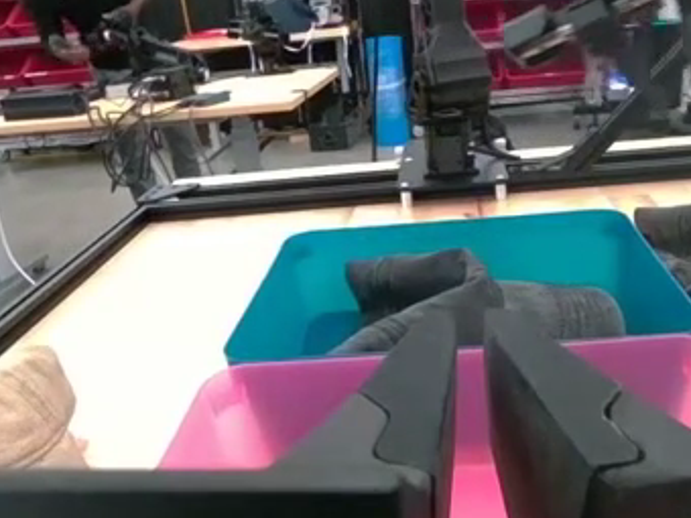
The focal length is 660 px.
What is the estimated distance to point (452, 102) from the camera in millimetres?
720

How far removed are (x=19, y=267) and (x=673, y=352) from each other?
3.221 metres

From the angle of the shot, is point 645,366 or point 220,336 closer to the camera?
point 645,366

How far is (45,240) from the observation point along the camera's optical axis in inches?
132.99

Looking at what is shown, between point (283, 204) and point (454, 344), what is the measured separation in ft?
2.456

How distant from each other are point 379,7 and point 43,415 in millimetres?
4607

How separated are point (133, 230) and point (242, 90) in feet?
5.581

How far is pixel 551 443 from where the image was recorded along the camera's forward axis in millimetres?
70

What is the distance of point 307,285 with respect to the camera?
0.548 meters

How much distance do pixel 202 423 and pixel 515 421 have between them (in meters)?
0.273

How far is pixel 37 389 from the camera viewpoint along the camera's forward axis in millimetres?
393

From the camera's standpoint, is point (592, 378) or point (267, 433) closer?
point (592, 378)

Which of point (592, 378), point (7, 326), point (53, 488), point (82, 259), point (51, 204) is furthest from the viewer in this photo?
point (51, 204)

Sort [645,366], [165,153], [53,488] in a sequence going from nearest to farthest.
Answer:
[53,488]
[645,366]
[165,153]

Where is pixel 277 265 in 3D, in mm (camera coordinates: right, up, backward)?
(-50, -4, -505)

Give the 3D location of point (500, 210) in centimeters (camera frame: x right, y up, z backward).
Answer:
(17.7, 5.5, -73.1)

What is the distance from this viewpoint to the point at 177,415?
45.9 centimetres

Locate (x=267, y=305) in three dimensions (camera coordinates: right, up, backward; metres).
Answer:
(-0.053, -0.032, -0.470)

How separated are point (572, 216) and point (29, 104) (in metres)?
2.333

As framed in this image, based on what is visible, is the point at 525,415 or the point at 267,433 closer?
the point at 525,415

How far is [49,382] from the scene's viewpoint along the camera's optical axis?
1.315 ft

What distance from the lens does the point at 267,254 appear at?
2.302 feet

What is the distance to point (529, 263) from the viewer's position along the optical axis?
523 millimetres
